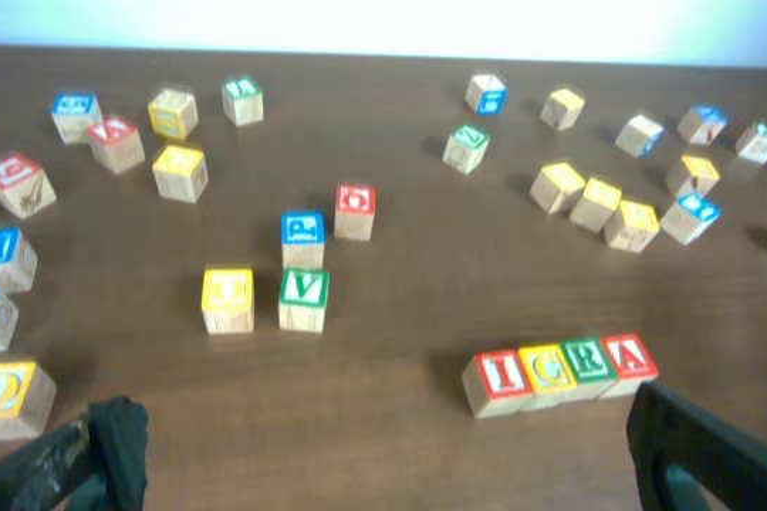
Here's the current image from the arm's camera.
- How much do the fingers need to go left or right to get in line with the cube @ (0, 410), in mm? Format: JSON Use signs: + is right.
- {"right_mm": -187}
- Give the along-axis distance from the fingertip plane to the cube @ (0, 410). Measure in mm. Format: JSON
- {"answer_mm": 101}
